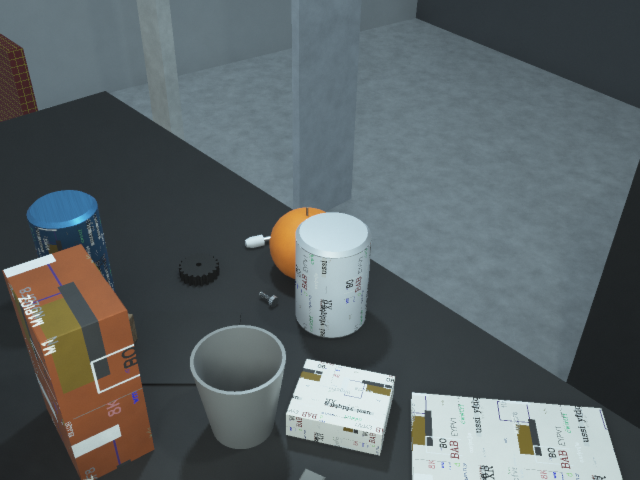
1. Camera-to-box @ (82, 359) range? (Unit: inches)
19.5 in.
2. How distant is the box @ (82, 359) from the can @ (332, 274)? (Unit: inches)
9.6 in.
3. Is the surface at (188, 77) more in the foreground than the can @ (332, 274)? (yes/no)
No.
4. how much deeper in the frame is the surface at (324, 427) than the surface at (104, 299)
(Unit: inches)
3.2 in.
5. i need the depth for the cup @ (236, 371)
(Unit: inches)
24.3 in.
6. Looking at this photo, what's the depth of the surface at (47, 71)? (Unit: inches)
125.9 in.
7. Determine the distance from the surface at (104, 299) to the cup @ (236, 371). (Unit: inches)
6.2 in.
